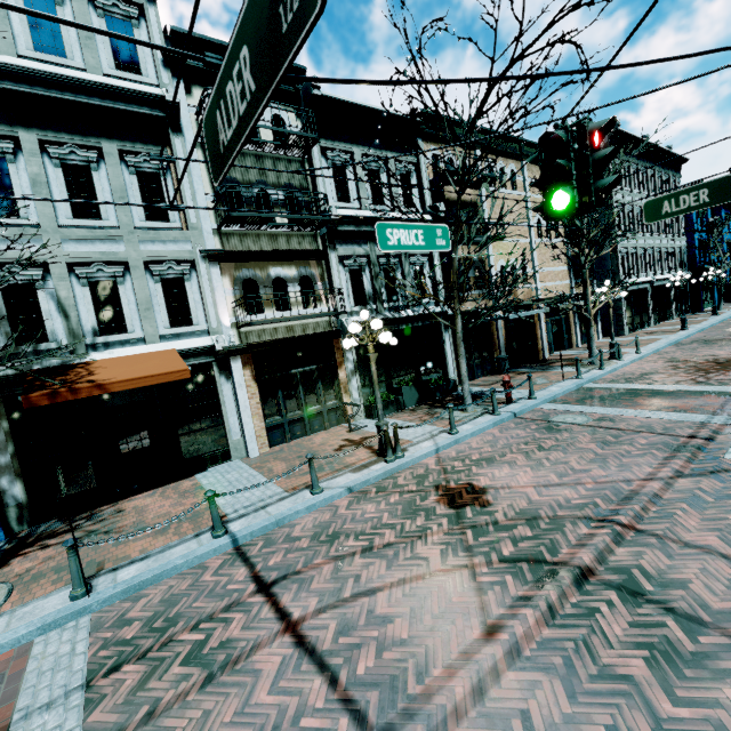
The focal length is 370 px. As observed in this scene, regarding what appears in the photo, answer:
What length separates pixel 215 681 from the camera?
382cm

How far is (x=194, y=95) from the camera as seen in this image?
35.0ft

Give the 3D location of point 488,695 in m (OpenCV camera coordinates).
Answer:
(1.09, 2.93, 3.25)

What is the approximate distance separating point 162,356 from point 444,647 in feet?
28.7

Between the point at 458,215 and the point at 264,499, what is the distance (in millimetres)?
9226

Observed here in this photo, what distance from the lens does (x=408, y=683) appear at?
3.46 metres

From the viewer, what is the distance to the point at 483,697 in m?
3.23

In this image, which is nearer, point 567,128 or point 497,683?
point 497,683

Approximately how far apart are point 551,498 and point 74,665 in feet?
23.1

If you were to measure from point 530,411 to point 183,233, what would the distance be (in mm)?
11588

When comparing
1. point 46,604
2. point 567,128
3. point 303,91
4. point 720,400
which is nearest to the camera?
point 567,128

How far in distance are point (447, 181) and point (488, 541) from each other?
15157mm

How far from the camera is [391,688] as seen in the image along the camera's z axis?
3.45m

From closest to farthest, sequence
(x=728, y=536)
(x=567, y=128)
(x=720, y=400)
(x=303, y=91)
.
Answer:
(x=567, y=128), (x=728, y=536), (x=720, y=400), (x=303, y=91)

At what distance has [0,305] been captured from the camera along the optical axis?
823cm

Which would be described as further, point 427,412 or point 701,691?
point 427,412

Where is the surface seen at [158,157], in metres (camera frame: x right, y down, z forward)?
(-2.32, -2.33, 4.09)

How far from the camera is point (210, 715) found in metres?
3.46

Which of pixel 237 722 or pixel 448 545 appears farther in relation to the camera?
pixel 448 545

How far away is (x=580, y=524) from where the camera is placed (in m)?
5.43

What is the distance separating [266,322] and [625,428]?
965cm

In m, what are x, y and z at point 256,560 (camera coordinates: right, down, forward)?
(-1.75, 3.13, 5.88)

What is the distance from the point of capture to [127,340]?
9617 mm
